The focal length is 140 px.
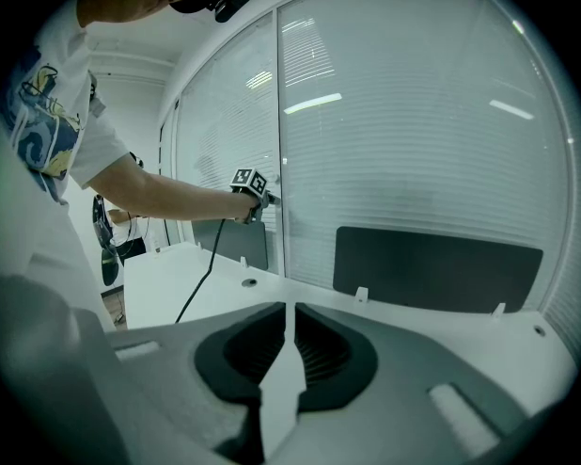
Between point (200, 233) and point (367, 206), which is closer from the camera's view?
point (367, 206)

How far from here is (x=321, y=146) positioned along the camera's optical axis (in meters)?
0.444

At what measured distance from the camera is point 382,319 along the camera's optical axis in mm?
334

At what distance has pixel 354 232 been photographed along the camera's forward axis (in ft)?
1.336

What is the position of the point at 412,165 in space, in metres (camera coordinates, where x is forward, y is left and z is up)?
(0.315, -0.352, 0.194)

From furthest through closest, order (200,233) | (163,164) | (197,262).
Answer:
(163,164)
(200,233)
(197,262)

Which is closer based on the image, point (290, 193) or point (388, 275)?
point (388, 275)

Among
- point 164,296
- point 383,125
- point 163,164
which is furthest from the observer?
point 163,164

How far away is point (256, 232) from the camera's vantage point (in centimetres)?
62.8

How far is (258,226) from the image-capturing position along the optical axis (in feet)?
2.016

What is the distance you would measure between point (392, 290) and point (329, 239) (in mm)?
268

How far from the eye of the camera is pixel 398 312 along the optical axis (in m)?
0.345

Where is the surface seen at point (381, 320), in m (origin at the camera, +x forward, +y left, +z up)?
(0.331, -0.261, -0.253)

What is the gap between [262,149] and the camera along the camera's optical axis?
1.821 ft

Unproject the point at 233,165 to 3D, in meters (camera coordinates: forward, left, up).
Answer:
(0.666, 0.294, 0.349)

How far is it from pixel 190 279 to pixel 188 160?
37.76 inches

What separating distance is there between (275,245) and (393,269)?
0.450 meters

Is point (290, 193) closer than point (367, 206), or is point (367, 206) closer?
point (367, 206)

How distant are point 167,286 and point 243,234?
44.4 cm

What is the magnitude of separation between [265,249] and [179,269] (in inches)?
21.04

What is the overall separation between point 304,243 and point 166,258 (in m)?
0.962

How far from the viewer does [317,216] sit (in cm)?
50.7

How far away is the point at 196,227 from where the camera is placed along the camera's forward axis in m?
0.968
